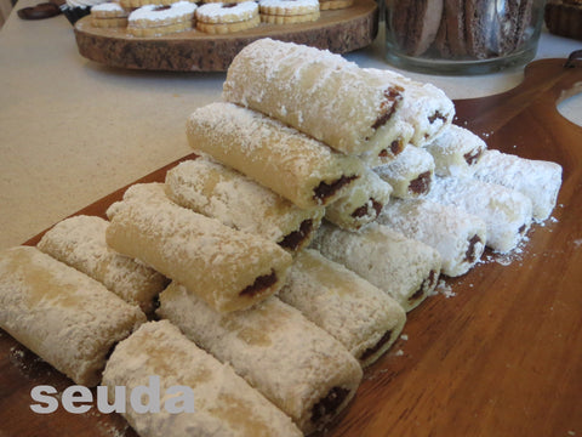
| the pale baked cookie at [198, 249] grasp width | 1.0 inches |
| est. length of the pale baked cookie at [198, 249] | 2.7 inches |
